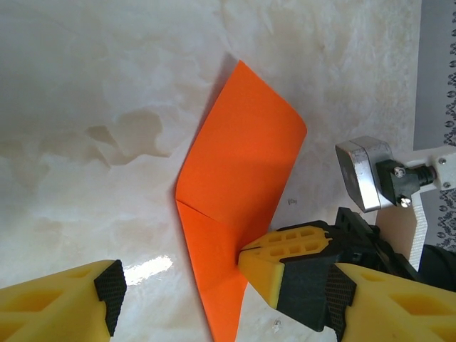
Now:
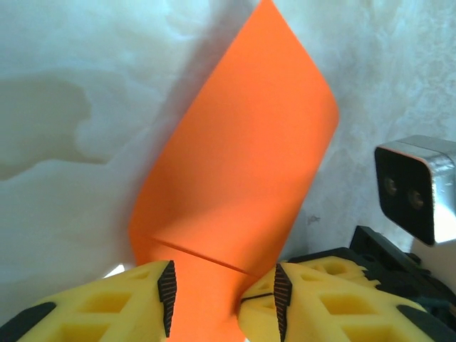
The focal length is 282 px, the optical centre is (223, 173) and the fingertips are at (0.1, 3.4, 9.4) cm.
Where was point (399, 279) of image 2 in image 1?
[346, 237]
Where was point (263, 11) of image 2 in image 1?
[240, 68]
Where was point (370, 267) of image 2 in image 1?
[332, 231]
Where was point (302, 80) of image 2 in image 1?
[276, 107]
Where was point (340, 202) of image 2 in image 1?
[311, 190]
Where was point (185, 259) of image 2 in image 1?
[207, 221]
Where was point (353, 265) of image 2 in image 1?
[320, 230]
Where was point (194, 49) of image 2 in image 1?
[212, 90]
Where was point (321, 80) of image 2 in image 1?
[289, 107]
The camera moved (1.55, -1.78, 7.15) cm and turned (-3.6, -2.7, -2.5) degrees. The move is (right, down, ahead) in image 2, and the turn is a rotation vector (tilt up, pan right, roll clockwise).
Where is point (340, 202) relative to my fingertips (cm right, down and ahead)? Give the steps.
In image 1: (311, 190)
Lens distortion: small
With the camera's turn undone = (311, 190) rotated by (3.6, 2.7, 2.5) degrees = (325, 177)
Disparity in y = 177 − 202 = -25 px
Pixels from centre = 177 − 173 = 4 px
Depth = (focal length × move down − pixels from centre × move ahead) ÷ disparity = (282 × (-1.78) − 4 × 7.15) ÷ (-25) = (-501.96 − 28.6) ÷ (-25) = -530.56 ÷ (-25) = 21.2 cm
Right of the camera = (x − centre x) × depth ÷ focal length = (340 − 223) × 21.2 ÷ 282 = 8.8 cm
Down from the camera = (y − centre y) × depth ÷ focal length = (202 − 173) × 21.2 ÷ 282 = 2.2 cm
Offset = (right, down, depth) − fingertips = (8.8, 2.2, 21.2) − (0.1, 3.4, 9.4) = (8.7, -1.2, 11.8) cm
Between the fingers? no
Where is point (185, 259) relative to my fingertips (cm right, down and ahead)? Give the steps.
In image 1: (207, 221)
Lens distortion: small
With the camera's turn undone = (207, 221) rotated by (3.6, 2.7, 2.5) degrees = (219, 202)
Disparity in y = 202 − 259 = -57 px
Pixels from centre = 202 − 173 = 29 px
Depth = (focal length × move down − pixels from centre × move ahead) ÷ disparity = (282 × (-1.78) − 29 × 7.15) ÷ (-57) = (-501.96 − 207.35) ÷ (-57) = -709.31 ÷ (-57) = 12.4 cm
Right of the camera = (x − centre x) × depth ÷ focal length = (185 − 223) × 12.4 ÷ 282 = -1.7 cm
Down from the camera = (y − centre y) × depth ÷ focal length = (259 − 173) × 12.4 ÷ 282 = 3.8 cm
Offset = (right, down, depth) − fingertips = (-1.7, 3.8, 12.4) − (0.1, 3.4, 9.4) = (-1.8, 0.4, 3.0) cm
Between the fingers? no
